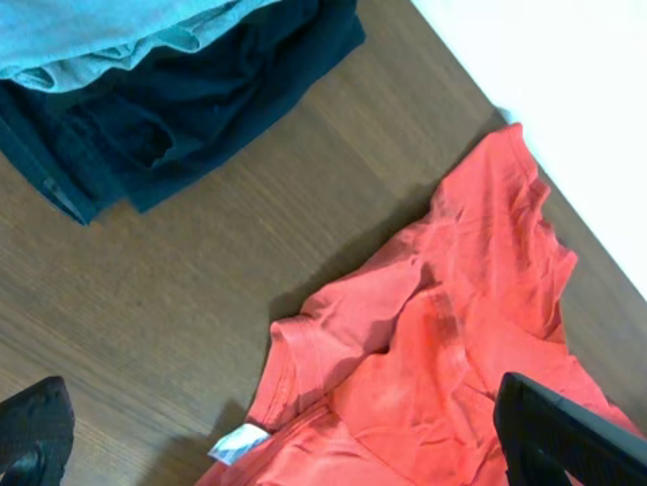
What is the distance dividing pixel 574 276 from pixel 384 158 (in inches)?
10.70

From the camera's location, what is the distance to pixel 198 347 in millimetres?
307

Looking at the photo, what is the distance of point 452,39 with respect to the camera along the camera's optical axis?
0.414 m

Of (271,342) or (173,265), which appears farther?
(271,342)

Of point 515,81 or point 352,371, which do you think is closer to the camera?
point 352,371

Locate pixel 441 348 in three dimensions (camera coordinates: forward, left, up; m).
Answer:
(0.390, -0.102, -0.092)

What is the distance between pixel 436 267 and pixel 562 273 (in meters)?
0.172

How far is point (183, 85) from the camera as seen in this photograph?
270mm

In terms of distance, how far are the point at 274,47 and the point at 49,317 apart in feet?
0.766

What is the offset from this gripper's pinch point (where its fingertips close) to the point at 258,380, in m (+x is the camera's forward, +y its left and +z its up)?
(0.232, 0.041, -0.069)

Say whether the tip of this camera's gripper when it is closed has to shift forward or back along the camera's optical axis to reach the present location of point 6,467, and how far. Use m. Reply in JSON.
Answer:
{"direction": "back", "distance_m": 0.025}

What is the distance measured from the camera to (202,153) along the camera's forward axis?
26.5 cm

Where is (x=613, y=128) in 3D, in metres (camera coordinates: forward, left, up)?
(0.398, -0.250, 0.099)

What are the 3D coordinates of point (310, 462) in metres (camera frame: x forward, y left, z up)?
(0.333, 0.010, -0.167)

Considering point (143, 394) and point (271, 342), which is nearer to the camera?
point (143, 394)

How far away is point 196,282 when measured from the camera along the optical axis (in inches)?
12.08

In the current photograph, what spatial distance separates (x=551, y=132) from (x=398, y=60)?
0.554ft

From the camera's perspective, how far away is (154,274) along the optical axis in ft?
0.963

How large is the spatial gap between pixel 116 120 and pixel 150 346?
14.9cm

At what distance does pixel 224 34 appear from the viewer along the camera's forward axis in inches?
11.17

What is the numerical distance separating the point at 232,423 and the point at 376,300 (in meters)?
0.146

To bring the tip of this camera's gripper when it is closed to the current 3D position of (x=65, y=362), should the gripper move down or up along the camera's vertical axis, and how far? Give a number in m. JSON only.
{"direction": "down", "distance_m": 0.043}

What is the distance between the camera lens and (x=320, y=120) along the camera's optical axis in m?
0.355

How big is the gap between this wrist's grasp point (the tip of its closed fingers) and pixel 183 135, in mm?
205

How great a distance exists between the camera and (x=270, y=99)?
294 millimetres

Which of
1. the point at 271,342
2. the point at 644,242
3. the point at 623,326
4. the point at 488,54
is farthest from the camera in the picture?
the point at 623,326

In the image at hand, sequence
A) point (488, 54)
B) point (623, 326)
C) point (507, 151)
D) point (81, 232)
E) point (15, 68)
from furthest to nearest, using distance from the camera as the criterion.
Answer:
point (623, 326) > point (507, 151) > point (488, 54) > point (81, 232) > point (15, 68)
